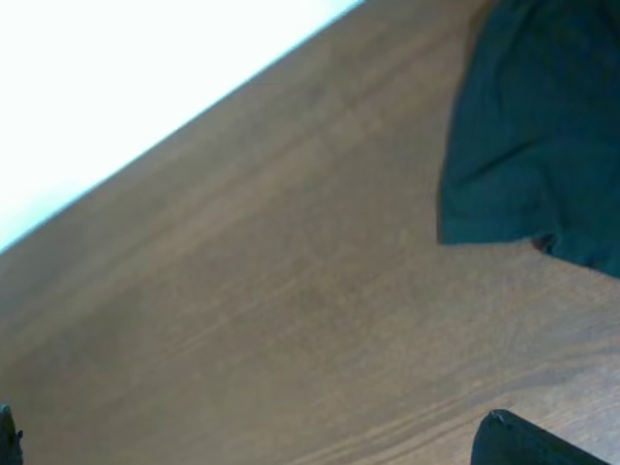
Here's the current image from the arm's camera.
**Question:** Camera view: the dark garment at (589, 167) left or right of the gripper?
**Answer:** Right

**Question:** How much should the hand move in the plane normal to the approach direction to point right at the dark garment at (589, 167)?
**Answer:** 0.282m right, then 0.030m down

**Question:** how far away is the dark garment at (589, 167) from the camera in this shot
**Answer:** Approx. 0.400m

